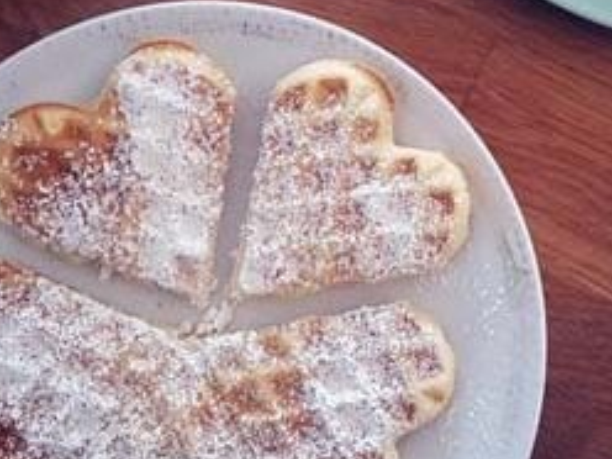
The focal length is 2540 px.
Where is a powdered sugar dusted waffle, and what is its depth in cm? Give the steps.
Pixel: (124, 171)
Edge pixels: (6, 220), (233, 119)
Apparent span = sqrt((233 - 6)^2 + (220 - 119)^2) = 248 px
True span ≈ 7.1 cm
Depth = focal length * true span / apparent span = 2540 * 7.1 / 248 = 72.7 cm
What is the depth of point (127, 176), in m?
0.724
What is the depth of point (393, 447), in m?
0.716
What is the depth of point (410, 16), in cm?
75.2
